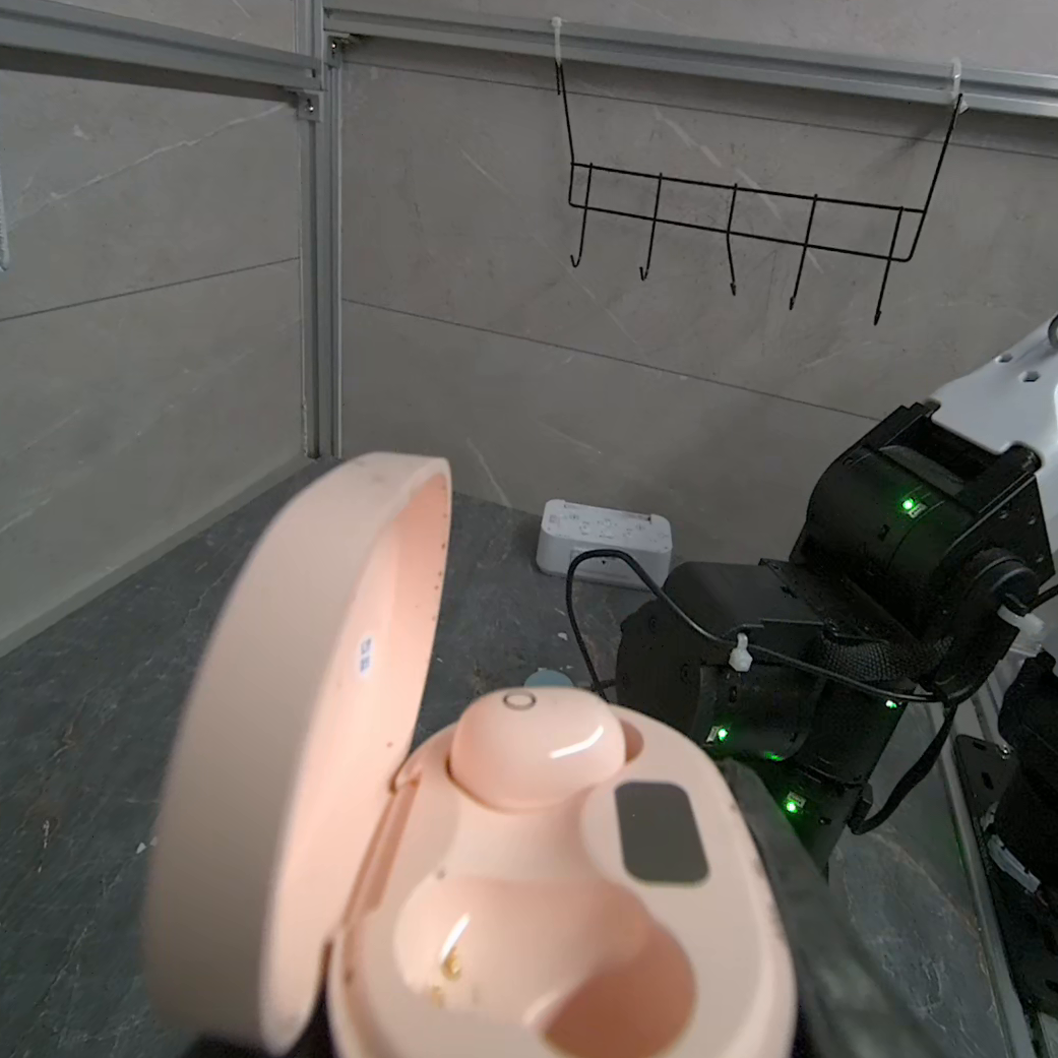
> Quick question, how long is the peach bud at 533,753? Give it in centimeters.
2.1 cm
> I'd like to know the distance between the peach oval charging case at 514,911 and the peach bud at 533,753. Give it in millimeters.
16 mm
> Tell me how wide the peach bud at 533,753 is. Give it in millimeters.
14 mm
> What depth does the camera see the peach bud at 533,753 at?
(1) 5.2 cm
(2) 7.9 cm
2
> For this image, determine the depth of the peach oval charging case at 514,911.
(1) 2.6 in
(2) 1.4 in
1
